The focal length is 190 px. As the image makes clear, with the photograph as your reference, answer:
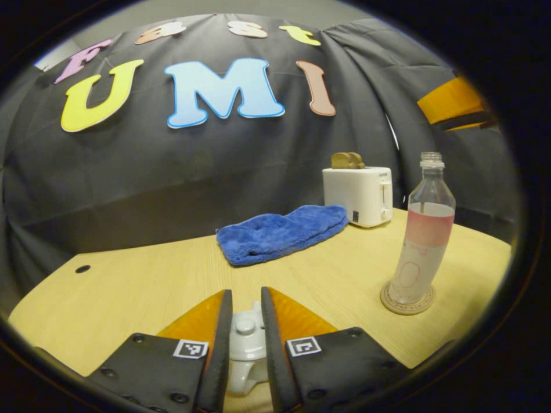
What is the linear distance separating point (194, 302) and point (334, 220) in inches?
15.35

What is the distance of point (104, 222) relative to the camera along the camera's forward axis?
400 mm

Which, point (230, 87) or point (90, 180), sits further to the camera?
point (230, 87)

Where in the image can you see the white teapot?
[244,369]

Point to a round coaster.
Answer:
[407,302]

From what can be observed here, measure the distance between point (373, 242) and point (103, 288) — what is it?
616 mm

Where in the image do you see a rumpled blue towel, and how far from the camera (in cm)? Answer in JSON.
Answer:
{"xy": [279, 232], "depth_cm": 46.1}

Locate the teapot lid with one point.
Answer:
(245,328)

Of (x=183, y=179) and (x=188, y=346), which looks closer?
(x=188, y=346)

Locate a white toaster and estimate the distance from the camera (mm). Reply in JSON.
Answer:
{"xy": [357, 195], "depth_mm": 451}

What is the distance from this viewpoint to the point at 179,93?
16.90 inches

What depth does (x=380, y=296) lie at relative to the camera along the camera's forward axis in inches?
8.20

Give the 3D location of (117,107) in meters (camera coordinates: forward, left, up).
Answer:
(0.330, 0.452, 0.360)

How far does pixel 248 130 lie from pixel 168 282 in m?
0.516

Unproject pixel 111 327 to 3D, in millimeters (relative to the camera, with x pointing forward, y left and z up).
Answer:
(132, 230, -208)

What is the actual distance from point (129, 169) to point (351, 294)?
0.629 m

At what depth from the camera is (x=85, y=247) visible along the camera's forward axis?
38.2 cm

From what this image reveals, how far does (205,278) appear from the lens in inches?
12.30

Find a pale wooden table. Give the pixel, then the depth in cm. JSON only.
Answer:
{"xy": [148, 276], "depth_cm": 30.5}

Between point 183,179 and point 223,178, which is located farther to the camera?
point 223,178

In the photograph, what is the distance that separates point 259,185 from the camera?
571 millimetres

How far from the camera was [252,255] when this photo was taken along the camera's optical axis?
36.6cm

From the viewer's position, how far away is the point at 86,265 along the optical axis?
305mm
